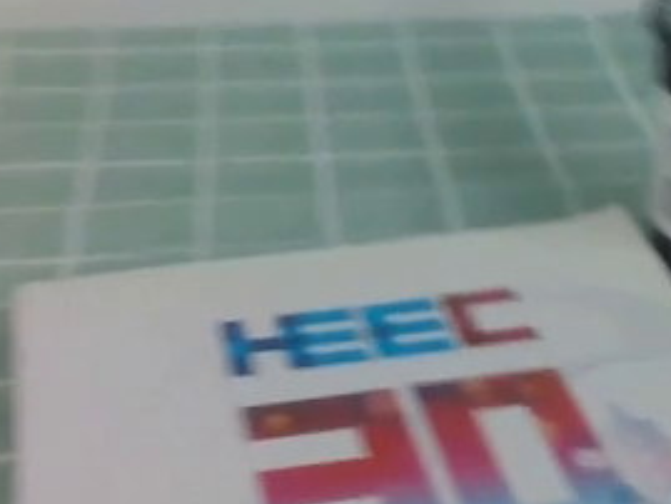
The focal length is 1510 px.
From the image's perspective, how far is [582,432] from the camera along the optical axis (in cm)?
44.0

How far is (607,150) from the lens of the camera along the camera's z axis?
630mm

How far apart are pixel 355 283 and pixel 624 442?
0.123 meters

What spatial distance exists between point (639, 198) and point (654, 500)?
20.6cm

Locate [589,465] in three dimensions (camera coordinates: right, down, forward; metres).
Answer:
(0.072, 0.061, 0.426)

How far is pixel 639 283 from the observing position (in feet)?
1.689

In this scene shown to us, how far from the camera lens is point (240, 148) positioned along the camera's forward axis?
2.108 ft

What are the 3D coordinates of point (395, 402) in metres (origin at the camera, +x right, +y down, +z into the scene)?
(0.018, 0.045, 0.455)

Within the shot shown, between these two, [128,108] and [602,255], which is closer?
[602,255]

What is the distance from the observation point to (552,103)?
2.210 ft

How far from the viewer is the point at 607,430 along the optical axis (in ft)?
1.446

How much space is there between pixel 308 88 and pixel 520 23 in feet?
0.428

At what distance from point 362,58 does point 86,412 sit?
1.039ft

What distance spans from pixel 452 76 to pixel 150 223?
7.28 inches

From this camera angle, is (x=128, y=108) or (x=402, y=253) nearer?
(x=402, y=253)

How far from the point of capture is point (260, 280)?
522 millimetres

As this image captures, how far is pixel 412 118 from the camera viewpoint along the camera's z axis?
66.5 cm

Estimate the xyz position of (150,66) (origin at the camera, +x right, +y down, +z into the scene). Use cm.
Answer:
(-8.8, -8.9, 72.9)

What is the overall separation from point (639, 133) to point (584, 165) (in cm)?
4.0

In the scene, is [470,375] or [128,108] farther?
[128,108]

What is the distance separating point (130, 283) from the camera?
0.522 meters
